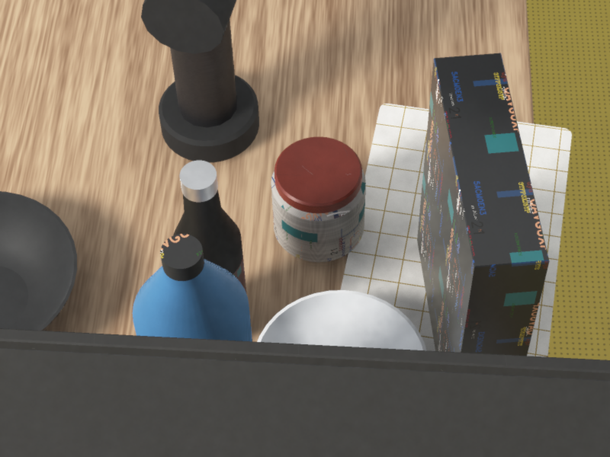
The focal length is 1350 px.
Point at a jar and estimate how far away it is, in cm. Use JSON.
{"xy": [318, 199], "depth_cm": 124.8}
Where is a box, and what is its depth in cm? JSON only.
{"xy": [478, 213], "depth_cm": 102.6}
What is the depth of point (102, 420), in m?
0.811
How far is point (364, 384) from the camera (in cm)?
75.2
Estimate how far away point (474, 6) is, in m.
1.518
